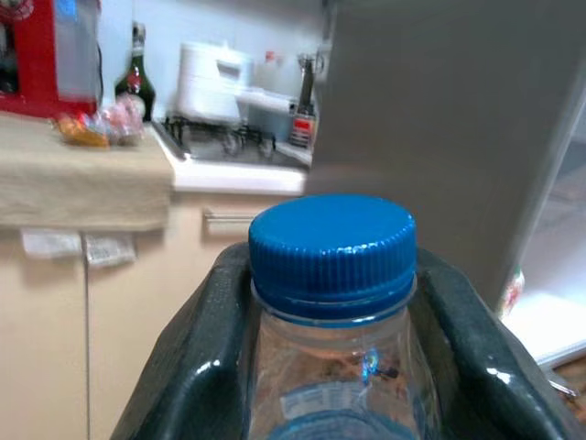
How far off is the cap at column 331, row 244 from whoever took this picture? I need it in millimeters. 62
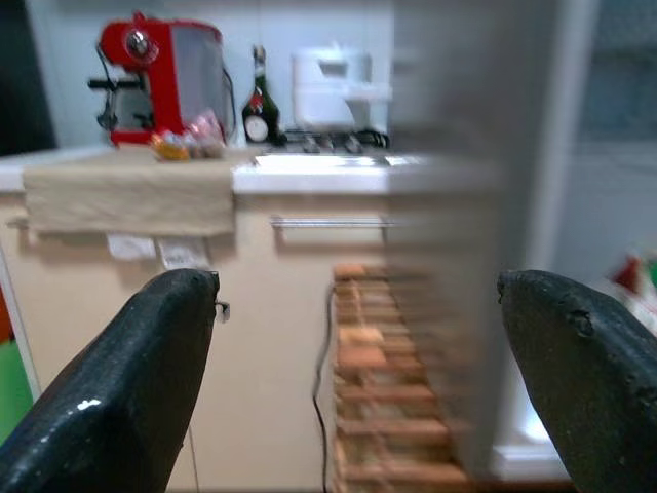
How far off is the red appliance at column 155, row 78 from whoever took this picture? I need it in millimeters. 914
